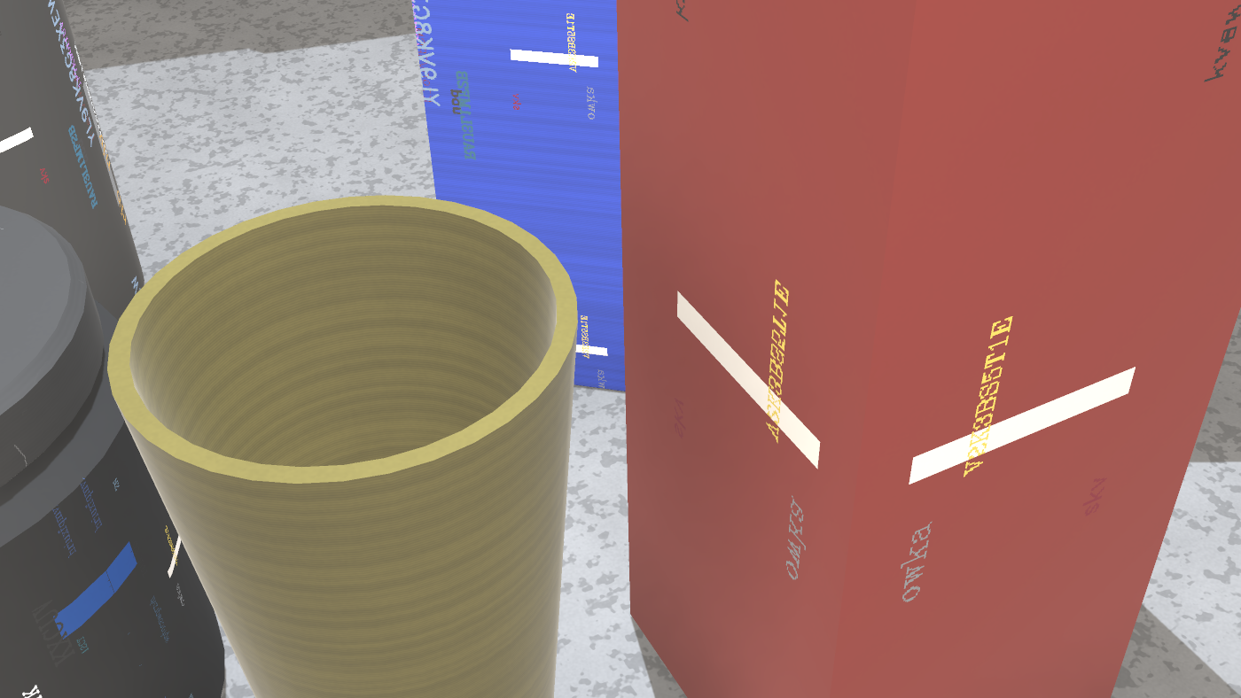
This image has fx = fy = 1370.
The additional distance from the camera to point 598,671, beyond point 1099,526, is 0.06 m.
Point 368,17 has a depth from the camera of 0.53 m.
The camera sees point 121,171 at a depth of 0.45 m.
